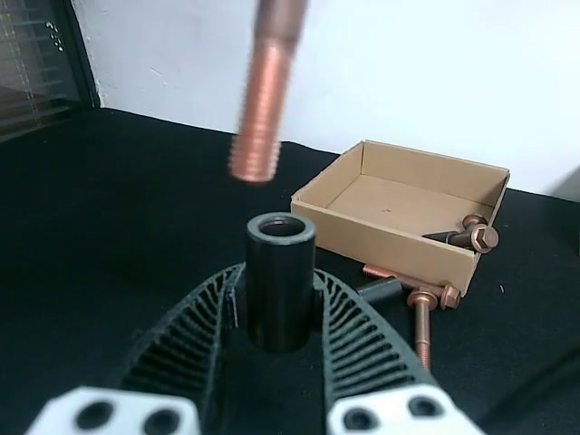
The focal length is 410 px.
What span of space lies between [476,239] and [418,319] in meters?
0.07

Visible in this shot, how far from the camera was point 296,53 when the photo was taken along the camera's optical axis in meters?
0.50

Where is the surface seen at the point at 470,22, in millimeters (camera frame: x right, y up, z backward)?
(162, 187, -391)

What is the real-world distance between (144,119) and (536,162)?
1.838 ft

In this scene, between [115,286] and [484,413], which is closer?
[484,413]

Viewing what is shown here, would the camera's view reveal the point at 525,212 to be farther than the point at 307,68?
No

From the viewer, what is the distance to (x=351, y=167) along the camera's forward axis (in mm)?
442

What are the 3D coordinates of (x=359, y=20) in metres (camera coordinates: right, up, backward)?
(0.063, 0.213, -0.442)

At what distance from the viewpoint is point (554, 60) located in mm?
373

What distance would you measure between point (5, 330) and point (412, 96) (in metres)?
0.42

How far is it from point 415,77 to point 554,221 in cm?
20.0

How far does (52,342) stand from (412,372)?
27.3cm

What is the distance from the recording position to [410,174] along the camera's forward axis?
0.44m

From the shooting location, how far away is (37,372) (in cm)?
25.3

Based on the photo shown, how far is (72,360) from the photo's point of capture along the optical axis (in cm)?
26.1

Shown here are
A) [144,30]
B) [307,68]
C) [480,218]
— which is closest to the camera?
[480,218]

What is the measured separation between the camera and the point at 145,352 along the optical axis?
8.7 centimetres

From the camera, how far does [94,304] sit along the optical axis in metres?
0.30

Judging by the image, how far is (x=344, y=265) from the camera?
1.103ft

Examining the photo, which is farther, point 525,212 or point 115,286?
point 525,212

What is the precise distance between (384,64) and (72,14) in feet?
1.70

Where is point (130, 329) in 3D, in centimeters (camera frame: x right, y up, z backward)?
(-11.7, -7.7, -28.3)

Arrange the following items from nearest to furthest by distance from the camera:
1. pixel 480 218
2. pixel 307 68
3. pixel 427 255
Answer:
pixel 427 255 < pixel 480 218 < pixel 307 68
